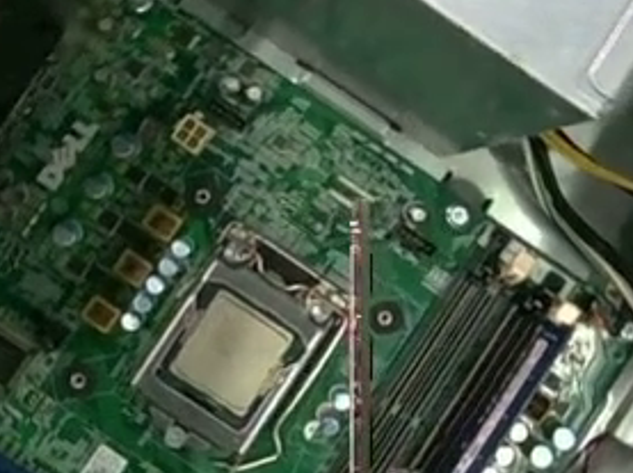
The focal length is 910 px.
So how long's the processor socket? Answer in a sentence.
At full length, the processor socket measures close to 6.7 cm.
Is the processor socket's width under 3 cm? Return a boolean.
False
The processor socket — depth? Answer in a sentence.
As far as I can tell, the processor socket is 30.5 cm from the camera.
